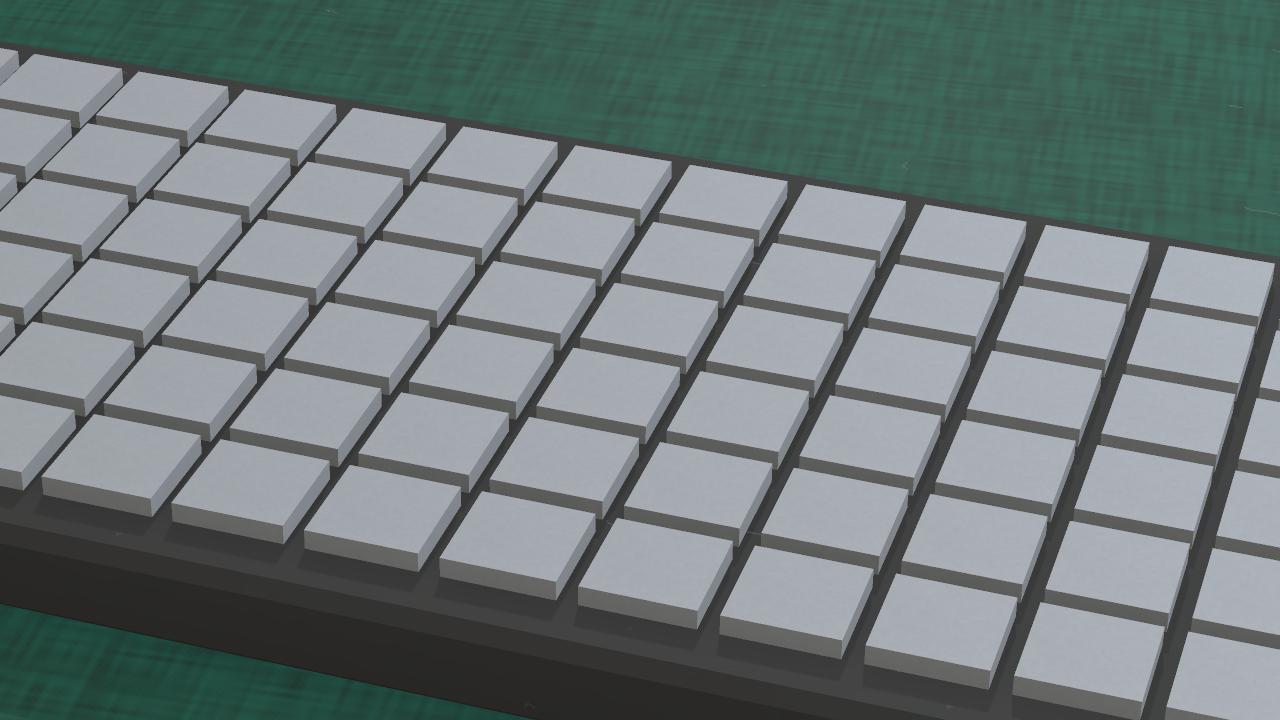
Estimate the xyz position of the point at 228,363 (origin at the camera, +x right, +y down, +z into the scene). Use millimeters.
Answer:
(-58, 1, 458)

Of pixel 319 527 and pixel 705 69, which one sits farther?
pixel 705 69

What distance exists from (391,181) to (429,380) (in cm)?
5.7

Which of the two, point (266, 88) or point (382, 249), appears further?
point (266, 88)

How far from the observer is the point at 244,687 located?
423mm

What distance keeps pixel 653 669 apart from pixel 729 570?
0.02 metres

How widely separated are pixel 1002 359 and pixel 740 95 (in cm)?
11.8

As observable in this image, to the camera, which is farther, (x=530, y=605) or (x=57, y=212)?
(x=57, y=212)

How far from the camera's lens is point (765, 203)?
0.50 m

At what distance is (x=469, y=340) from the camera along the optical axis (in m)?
0.46

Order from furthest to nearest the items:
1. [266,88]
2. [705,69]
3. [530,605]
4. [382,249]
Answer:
[705,69] > [266,88] > [382,249] > [530,605]

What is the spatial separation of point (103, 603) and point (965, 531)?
4.51 inches

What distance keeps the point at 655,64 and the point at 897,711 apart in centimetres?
20.2

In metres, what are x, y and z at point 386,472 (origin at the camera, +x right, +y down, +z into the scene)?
(-0.034, 0.015, 0.435)

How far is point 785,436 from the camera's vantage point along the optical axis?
44.4 cm

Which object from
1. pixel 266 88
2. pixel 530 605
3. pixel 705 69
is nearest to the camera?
pixel 530 605

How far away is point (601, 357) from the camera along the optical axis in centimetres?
46.0

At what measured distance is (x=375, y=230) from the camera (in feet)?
1.63

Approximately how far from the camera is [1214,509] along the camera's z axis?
0.44 metres

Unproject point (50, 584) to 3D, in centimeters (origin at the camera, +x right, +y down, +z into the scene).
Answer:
(-7.8, 3.0, 43.0)

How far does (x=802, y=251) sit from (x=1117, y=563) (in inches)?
3.44

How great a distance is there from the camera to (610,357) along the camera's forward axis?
460 mm

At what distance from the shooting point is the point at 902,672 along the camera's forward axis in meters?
0.41
